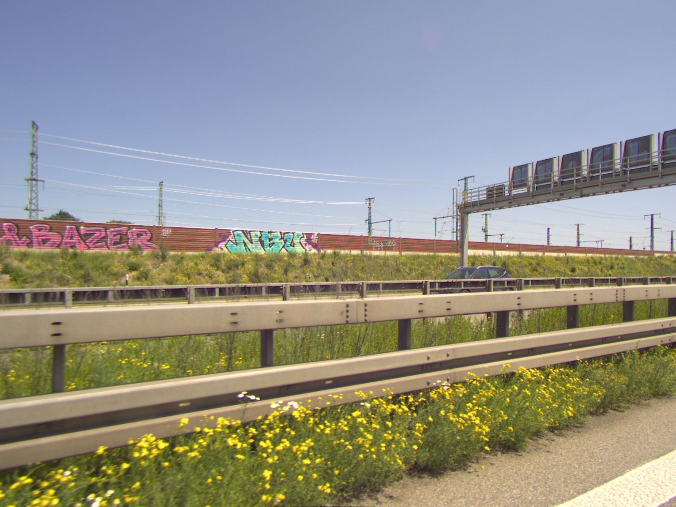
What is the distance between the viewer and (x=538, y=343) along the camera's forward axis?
14.0 feet

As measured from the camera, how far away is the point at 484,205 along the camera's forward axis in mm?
32149

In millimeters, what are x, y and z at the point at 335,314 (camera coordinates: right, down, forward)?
(-22, 455, 3215)

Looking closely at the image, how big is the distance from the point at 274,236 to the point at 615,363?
35506 mm

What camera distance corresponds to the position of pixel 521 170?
30.6 meters

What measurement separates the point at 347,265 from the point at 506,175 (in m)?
15.1

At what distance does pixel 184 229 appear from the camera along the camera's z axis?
3495cm

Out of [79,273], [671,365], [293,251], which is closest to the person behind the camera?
[671,365]

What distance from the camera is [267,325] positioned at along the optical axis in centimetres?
292

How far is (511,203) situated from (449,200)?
488cm

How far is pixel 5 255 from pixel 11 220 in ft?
9.54

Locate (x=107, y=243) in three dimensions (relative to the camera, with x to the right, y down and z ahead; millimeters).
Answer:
(-17837, -695, 32116)

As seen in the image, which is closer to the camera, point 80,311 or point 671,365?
point 80,311

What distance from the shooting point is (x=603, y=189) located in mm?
25109

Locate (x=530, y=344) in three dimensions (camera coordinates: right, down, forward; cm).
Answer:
(195, 89, 424)

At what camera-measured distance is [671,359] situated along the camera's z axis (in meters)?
4.89

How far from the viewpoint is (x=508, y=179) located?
3005 centimetres

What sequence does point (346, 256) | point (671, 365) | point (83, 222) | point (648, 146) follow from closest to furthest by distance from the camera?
point (671, 365) → point (648, 146) → point (83, 222) → point (346, 256)

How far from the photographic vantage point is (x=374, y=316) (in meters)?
3.36

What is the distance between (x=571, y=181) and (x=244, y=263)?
2384 cm

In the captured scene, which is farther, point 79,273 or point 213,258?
point 213,258

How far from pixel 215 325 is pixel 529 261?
2149 inches

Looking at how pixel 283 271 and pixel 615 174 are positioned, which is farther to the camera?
pixel 283 271
